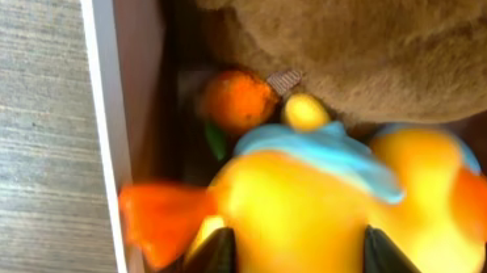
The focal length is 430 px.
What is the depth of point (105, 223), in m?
0.186
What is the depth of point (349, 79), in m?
0.117
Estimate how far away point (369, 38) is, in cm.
10.9
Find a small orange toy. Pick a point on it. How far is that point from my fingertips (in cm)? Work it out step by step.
Where the fingertips would meet: pixel (298, 248), depth ~ 9.5 cm
Small orange toy: pixel (242, 99), depth ~ 13.2 cm
Ahead = object depth - fingertip depth = 13.2 - 9.5 = 3.7 cm
Right of the fingertips ~ -1.8 cm
Down from the fingertips ~ -3.3 cm
Straight-line distance = sqrt(ahead**2 + right**2 + down**2) = sqrt(3.7**2 + (-1.8)**2 + (-3.3)**2) = 5.3 cm
